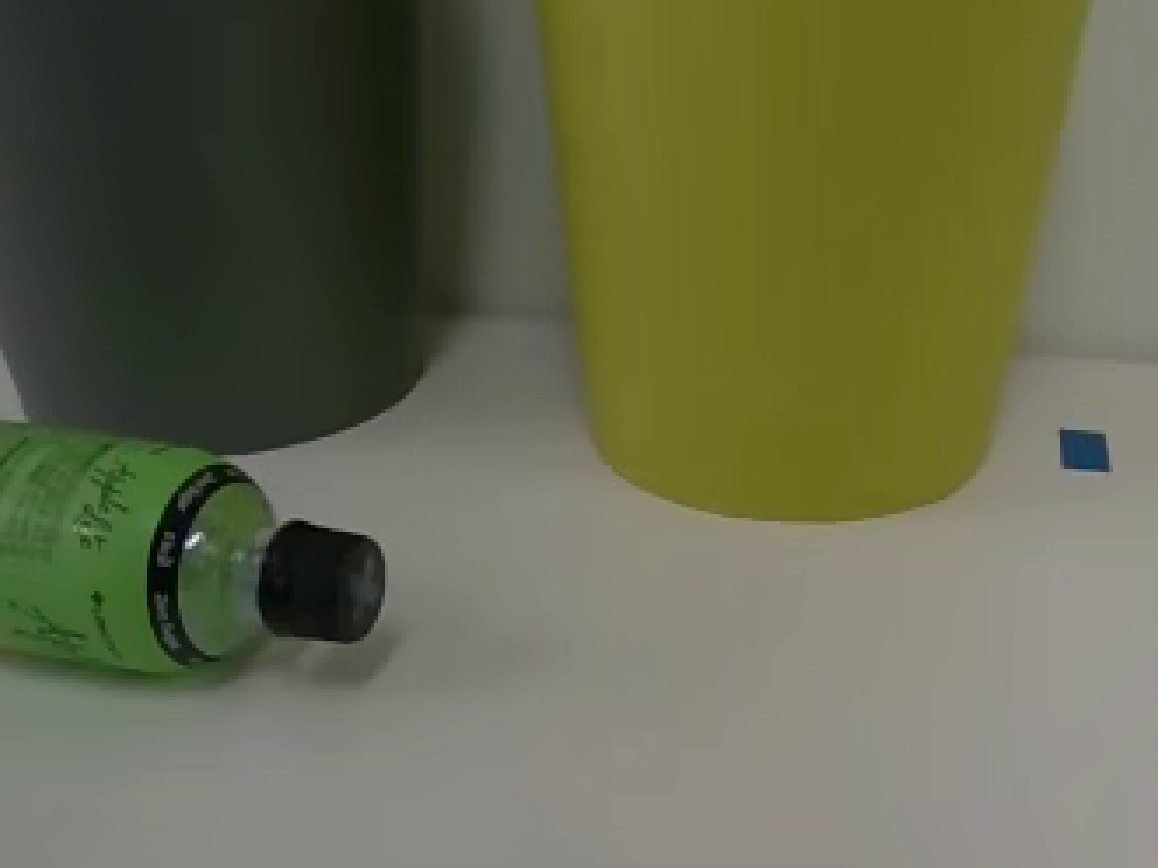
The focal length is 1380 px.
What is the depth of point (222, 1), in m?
0.426
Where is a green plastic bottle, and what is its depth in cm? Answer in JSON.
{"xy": [99, 554], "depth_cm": 35.0}
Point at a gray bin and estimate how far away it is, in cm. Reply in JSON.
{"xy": [176, 89], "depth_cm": 43.5}
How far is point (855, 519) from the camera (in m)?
0.485
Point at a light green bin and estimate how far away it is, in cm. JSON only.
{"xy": [816, 127], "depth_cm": 40.3}
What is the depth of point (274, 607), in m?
0.363
